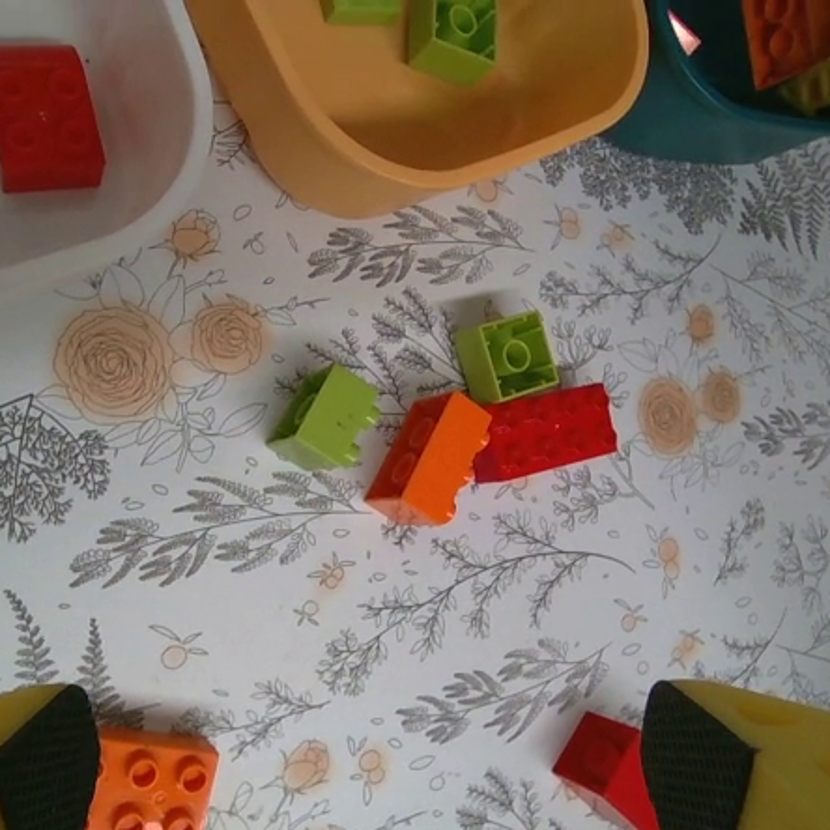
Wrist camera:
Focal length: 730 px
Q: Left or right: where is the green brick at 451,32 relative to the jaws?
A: right
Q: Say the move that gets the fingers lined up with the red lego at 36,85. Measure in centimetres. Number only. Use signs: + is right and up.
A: [-10.4, 7.6]
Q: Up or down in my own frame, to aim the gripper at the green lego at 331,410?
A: down
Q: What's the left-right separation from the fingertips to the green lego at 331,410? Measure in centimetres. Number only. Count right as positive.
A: -1.1
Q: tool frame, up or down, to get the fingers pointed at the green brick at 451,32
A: up
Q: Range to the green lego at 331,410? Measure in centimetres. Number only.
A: 24.9
